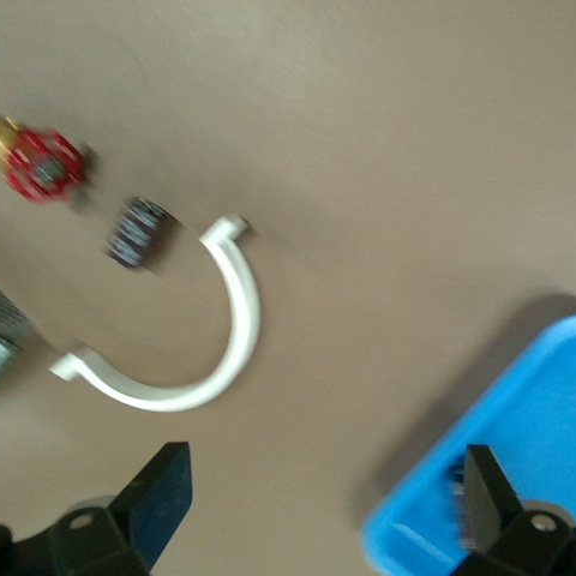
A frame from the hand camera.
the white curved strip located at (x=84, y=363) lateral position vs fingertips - 206 mm to the left
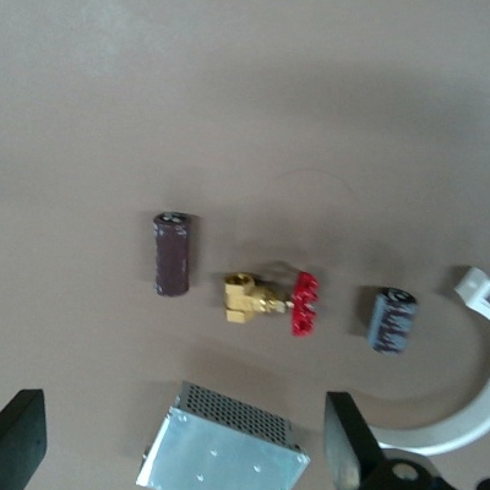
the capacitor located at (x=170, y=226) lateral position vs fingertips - 23 mm to the left
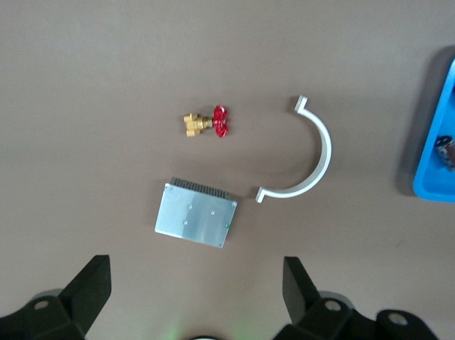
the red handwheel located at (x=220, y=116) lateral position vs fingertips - 19 mm to the right
